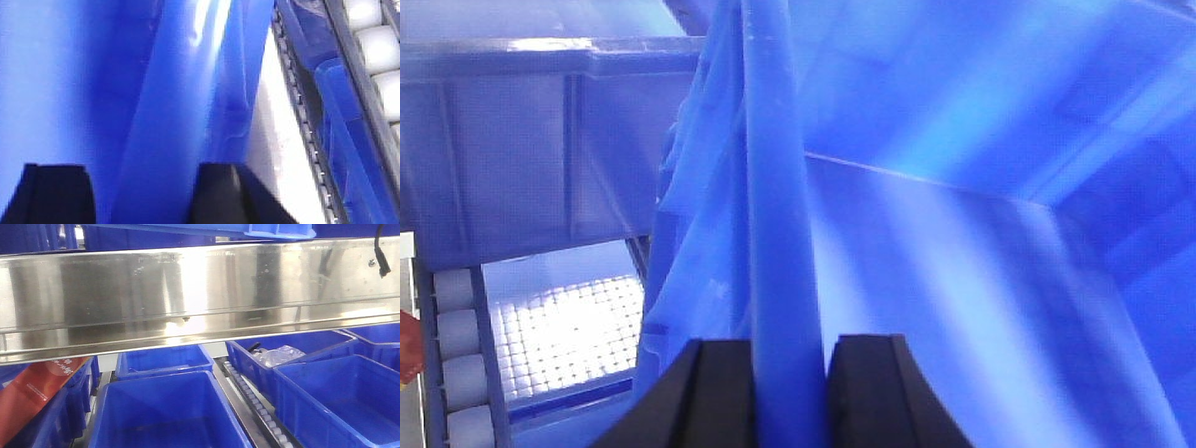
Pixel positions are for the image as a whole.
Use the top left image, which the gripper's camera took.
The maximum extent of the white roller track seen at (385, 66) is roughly 0.032 m.
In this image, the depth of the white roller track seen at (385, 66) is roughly 0.373 m.
